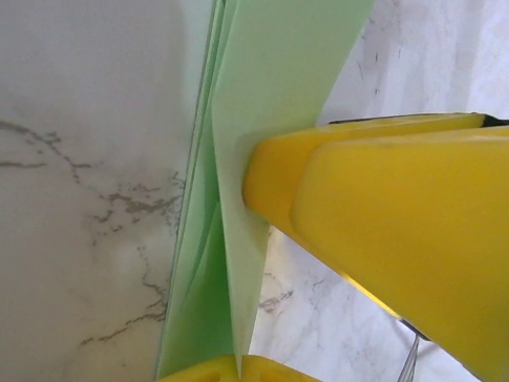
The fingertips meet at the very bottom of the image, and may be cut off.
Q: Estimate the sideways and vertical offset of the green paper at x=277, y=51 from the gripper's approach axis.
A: 0.9cm right, 6.5cm up
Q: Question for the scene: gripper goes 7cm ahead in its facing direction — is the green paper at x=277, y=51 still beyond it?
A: no
